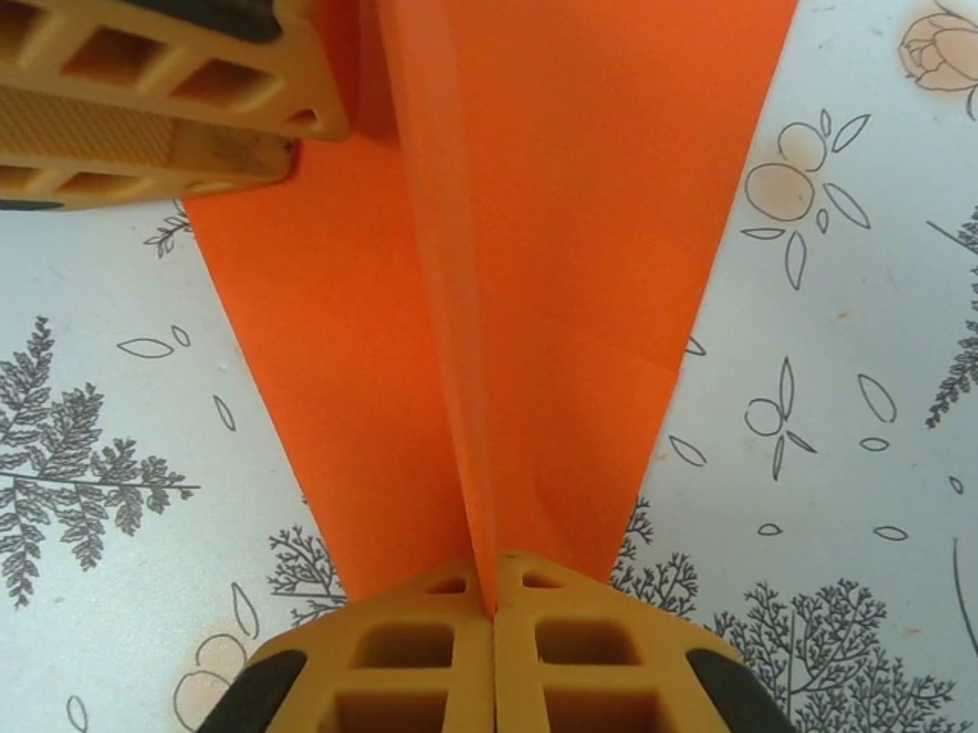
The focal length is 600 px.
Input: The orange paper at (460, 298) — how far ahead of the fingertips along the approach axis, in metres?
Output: 0.028 metres
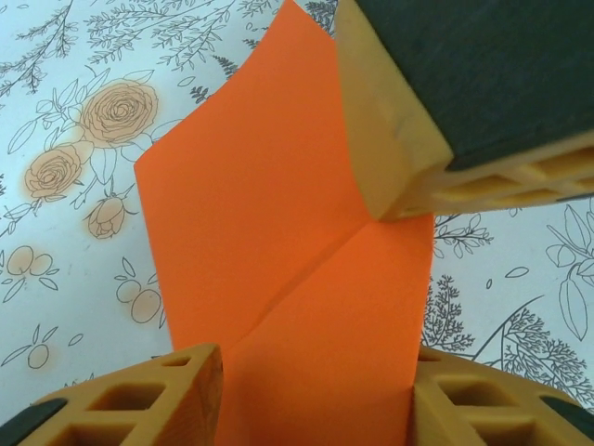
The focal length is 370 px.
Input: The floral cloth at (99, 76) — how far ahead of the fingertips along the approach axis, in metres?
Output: 0.133 metres
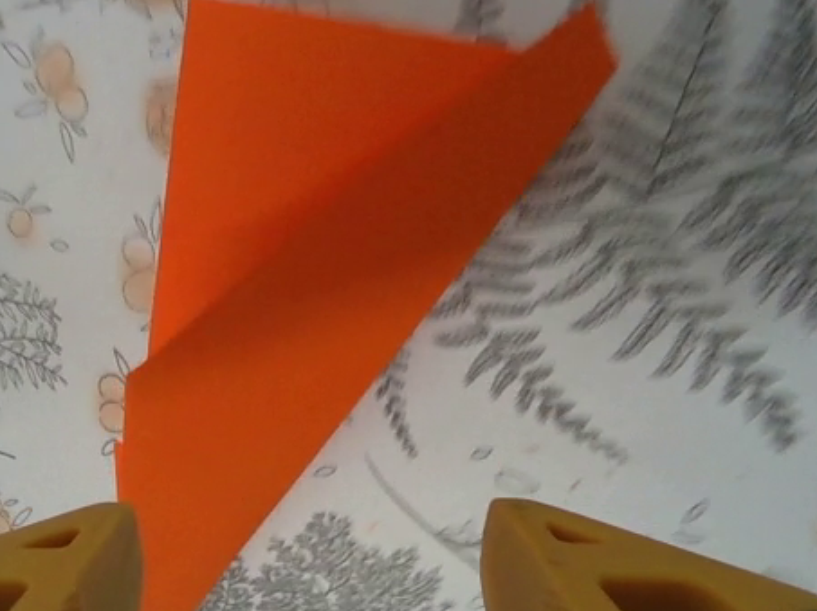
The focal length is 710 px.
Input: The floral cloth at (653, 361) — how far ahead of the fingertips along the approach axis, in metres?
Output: 0.048 metres
